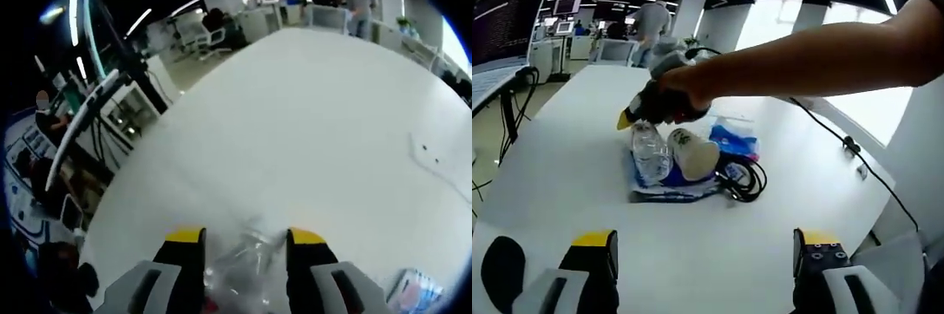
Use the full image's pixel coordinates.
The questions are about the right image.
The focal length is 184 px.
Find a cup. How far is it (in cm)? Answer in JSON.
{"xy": [694, 154], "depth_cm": 27.9}
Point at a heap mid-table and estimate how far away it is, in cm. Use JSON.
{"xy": [578, 184], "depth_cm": 23.8}
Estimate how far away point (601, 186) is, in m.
0.253
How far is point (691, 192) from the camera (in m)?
0.293
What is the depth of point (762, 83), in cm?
20.8
